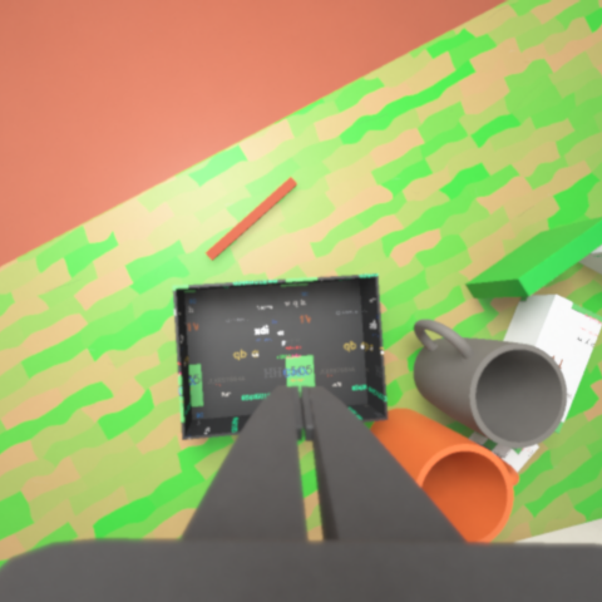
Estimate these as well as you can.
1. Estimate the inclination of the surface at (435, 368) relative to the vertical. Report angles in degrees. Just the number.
3
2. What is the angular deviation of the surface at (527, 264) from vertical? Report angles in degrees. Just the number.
1
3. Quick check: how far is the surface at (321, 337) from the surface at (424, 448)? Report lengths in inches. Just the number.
5.3
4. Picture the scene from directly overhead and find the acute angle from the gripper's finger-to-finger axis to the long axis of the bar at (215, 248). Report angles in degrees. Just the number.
43
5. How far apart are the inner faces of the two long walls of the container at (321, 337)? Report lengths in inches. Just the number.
5.1
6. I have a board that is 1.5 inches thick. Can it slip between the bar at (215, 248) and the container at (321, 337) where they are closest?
no
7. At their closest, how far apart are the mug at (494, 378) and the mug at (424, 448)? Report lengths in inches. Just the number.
0.3
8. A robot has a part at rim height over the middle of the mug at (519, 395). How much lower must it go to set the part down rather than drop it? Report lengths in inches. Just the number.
3.8
